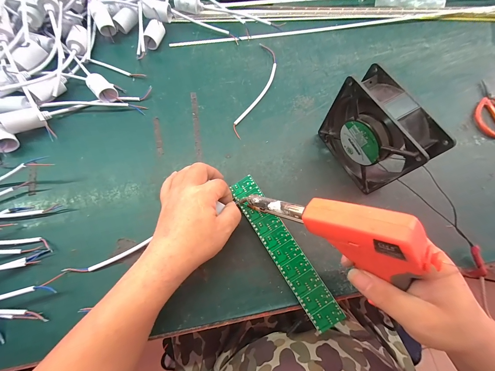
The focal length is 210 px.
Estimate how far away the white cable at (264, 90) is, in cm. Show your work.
Opposite edges: (270, 48), (240, 138)
Actual size ≈ 16.5 cm
Size in the image = √((270 − 240)² + (138 − 48)²) = 95 px
Depth = focal length × actual size ÷ size in the image = 210 × 16.5 ÷ 95 = 36.5 cm
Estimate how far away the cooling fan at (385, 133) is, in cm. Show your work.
Opposite edges: (347, 77), (418, 168)
Actual size ≈ 14.7 cm
Size in the image = √((418 − 347)² + (168 − 77)²) = 115 px
Depth = focal length × actual size ÷ size in the image = 210 × 14.7 ÷ 115 = 26.8 cm
